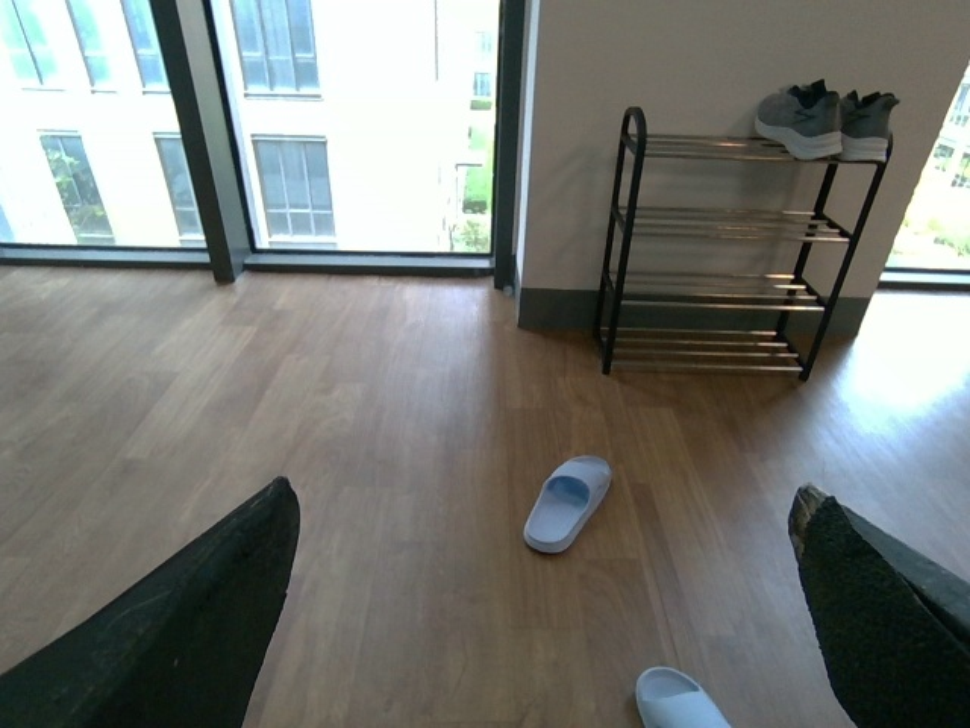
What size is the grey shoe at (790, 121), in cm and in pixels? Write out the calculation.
Actual span ≈ 15.3 cm
Edge pixels: (755, 124), (838, 118)
Span in the image = sqrt((838 - 755)^2 + (124 - 118)^2) = 83 px
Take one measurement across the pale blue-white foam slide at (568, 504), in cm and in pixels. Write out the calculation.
Actual span ≈ 8.6 cm
Edge pixels: (542, 486), (588, 518)
Span in the image = sqrt((588 - 542)^2 + (518 - 486)^2) = 56 px
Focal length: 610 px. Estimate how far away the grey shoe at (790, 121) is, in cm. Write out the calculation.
Distance = focal length * actual span / span in the image = 610 * 15.3 / 83 = 112.4 cm
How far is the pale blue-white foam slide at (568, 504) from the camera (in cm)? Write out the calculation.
Distance = focal length * actual span / span in the image = 610 * 8.6 / 56 = 93.7 cm
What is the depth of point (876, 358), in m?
1.337
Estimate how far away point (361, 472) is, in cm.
101.1
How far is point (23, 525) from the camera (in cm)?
90.5
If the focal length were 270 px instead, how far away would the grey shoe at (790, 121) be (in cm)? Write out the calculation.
Distance = focal length * actual span / span in the image = 270 * 15.3 / 83 = 49.8 cm
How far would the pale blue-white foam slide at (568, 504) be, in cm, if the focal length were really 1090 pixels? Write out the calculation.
Distance = focal length * actual span / span in the image = 1090 * 8.6 / 56 = 167.4 cm
